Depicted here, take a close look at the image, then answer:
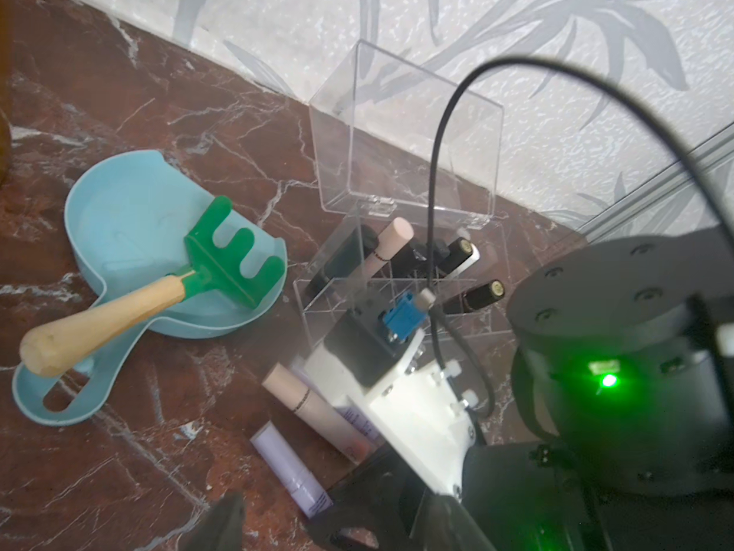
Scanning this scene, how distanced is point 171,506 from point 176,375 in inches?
2.75

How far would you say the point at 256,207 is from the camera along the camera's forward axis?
35.1cm

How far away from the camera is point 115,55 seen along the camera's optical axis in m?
0.343

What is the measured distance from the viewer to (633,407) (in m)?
0.120

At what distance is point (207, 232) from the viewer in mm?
285

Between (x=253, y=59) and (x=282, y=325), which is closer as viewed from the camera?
(x=282, y=325)

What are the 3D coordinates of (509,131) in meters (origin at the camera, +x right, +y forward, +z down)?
(0.218, 0.645, -0.207)

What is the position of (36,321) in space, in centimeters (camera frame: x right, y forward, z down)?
(-18.7, 20.8, 2.4)

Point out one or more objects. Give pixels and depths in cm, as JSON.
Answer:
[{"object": "pale blue scoop", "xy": [132, 216], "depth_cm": 27.2}, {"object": "toy rake", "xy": [223, 259], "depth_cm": 28.4}]

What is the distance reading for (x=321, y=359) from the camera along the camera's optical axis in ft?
0.607

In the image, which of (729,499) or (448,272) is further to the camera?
(448,272)

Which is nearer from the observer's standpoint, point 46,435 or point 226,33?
point 46,435

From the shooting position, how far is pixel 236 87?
1.378ft

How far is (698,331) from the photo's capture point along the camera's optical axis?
0.112 metres

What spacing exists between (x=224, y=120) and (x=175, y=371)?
0.247 m

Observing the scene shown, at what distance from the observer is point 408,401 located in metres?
0.185

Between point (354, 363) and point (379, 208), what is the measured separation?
0.142 meters

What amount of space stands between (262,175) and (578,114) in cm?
52.0
